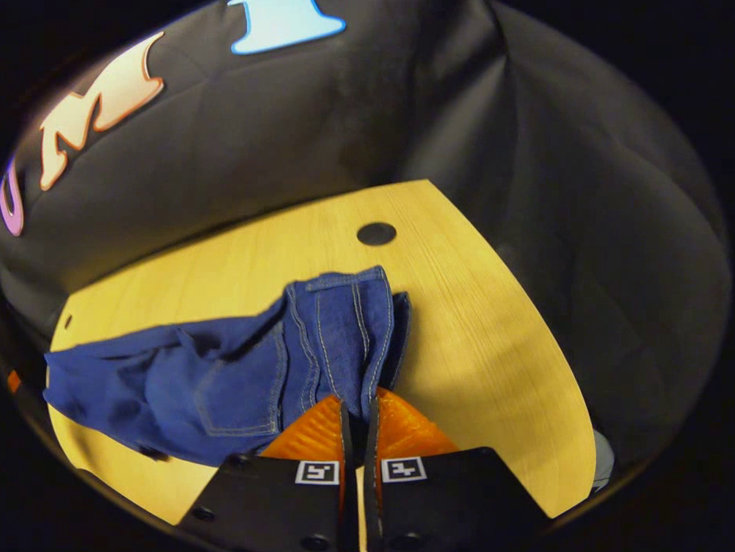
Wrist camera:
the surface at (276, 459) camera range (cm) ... 5.9
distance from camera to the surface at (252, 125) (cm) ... 23.6
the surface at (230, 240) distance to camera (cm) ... 33.6
